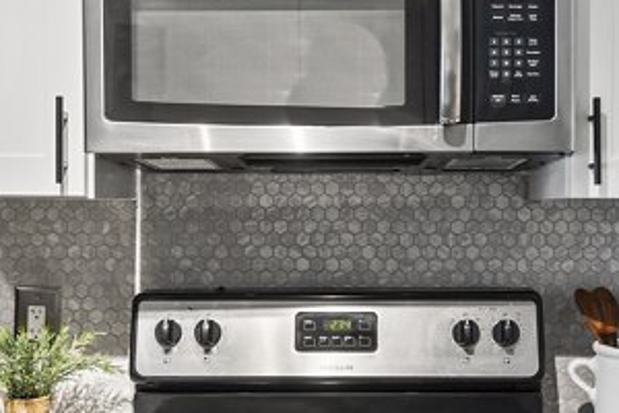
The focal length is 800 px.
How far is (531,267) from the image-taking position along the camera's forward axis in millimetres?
1628

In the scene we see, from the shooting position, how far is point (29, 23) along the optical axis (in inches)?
53.5

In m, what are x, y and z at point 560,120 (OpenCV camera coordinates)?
(0.40, -0.13, 1.25)

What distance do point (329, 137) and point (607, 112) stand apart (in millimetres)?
464

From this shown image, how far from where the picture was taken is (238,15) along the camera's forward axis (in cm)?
128

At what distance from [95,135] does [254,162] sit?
0.30 m

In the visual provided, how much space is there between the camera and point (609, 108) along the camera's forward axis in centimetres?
130

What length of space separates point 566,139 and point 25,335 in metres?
1.04

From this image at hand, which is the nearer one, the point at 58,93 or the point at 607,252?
the point at 58,93

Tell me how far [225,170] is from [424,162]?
0.41 meters

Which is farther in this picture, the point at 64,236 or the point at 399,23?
the point at 64,236

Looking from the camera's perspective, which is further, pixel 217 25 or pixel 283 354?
pixel 283 354

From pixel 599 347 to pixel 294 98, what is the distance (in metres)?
0.72

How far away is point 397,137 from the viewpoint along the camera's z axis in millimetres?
1252

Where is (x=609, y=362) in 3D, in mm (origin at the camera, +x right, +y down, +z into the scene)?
(546, 283, 1424)

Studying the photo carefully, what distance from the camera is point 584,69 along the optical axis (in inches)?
51.4

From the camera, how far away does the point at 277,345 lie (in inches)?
61.1

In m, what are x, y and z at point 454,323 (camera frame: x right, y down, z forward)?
(0.28, 0.22, 1.52)

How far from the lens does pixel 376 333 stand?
60.4 inches

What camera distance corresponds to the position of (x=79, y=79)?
53.2 inches

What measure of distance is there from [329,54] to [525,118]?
1.06 feet
